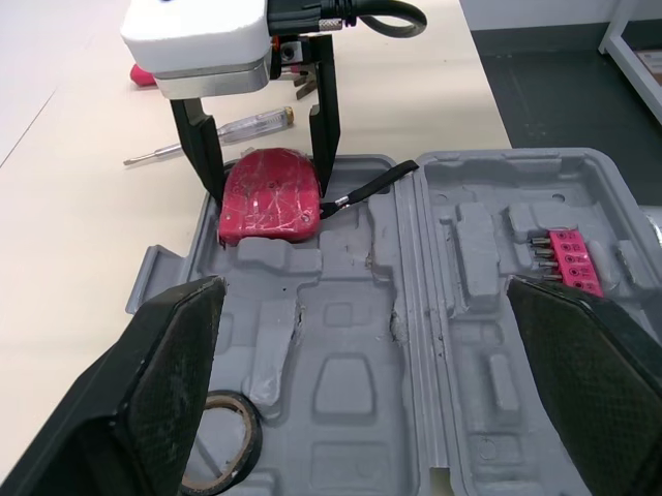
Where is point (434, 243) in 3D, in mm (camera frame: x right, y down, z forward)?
(55, -4, 221)

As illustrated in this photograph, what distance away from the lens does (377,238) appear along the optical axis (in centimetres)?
23.1

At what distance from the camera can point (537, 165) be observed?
0.252 meters

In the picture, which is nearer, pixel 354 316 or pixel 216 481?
pixel 216 481

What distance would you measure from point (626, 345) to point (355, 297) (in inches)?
6.37

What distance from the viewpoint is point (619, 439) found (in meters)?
0.063

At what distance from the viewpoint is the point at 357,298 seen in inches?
8.68

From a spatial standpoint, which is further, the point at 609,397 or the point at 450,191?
the point at 450,191

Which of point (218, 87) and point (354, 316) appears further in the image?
point (354, 316)

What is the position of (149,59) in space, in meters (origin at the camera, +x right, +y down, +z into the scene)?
(-0.067, -0.070, 0.148)

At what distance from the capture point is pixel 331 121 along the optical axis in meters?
0.219

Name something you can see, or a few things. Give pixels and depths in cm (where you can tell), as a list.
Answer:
- screwdriver (222, 129)
- tape roll (222, 438): 18.1 cm

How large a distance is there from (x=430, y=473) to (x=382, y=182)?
0.157 metres

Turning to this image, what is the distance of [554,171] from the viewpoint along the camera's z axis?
25.2 centimetres

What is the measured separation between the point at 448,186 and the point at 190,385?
215 mm

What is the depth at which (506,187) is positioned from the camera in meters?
0.252

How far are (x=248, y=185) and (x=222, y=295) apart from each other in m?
0.157

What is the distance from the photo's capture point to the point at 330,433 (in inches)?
7.12
